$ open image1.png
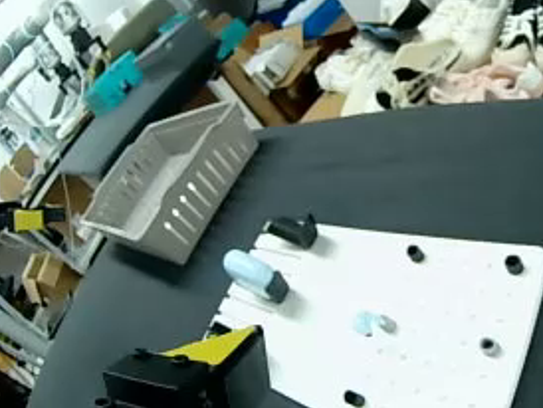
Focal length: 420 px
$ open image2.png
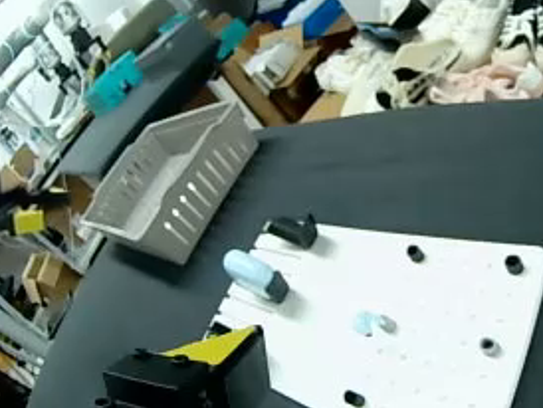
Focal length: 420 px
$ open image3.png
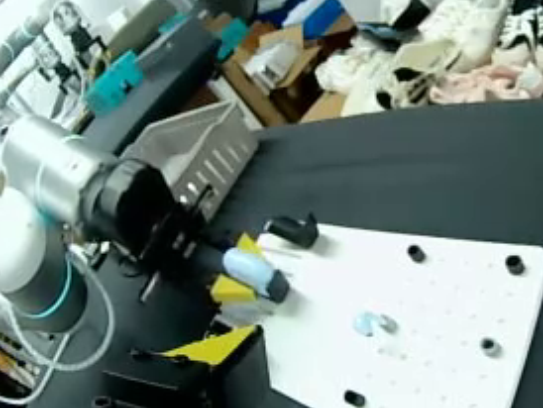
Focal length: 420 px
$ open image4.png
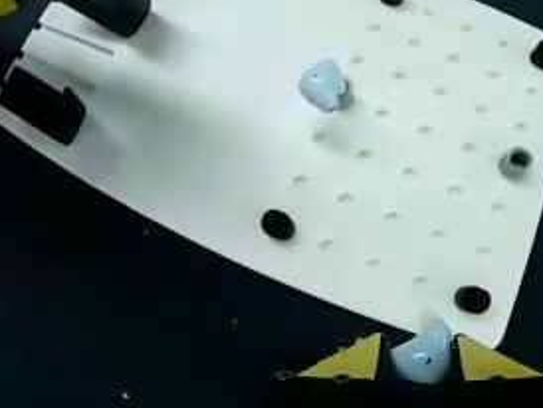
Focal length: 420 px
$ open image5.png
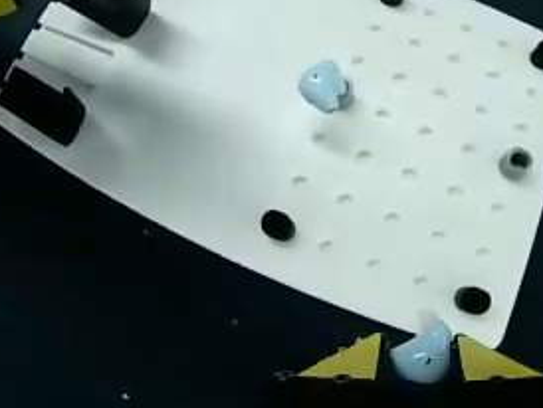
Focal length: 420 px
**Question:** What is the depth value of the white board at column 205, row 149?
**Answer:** 18.0 centimeters

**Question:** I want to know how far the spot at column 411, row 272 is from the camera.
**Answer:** 15.6 centimeters

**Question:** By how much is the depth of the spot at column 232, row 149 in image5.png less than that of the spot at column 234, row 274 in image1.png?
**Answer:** 18.6 centimeters

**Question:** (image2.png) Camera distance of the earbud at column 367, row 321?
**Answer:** 26.5 centimeters

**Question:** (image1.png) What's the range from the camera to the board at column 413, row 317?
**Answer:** 27.7 centimeters

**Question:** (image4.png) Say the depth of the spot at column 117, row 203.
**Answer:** 19.2 centimeters

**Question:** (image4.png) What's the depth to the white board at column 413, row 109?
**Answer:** 16.7 centimeters

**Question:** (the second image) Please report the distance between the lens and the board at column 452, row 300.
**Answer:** 26.4 centimeters

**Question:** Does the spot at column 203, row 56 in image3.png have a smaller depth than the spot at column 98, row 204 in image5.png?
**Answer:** no

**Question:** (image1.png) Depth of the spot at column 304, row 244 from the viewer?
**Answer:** 38.7 centimeters

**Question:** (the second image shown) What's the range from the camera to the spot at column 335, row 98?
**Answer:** 110.2 centimeters

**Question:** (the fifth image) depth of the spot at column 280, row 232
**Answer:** 15.9 centimeters

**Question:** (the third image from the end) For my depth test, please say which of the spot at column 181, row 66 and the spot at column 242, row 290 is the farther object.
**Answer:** the spot at column 181, row 66

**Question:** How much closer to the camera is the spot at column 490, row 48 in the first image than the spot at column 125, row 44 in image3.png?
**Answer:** 265.3 centimeters

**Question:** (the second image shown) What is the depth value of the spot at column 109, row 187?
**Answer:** 79.8 centimeters

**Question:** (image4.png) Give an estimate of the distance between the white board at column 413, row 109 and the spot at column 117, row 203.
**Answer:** 14.2 centimeters

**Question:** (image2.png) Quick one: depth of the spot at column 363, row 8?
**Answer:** 119.1 centimeters

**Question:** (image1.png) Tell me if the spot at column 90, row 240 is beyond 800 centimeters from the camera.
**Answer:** no

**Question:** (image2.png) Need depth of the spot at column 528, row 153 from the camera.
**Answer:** 30.3 centimeters

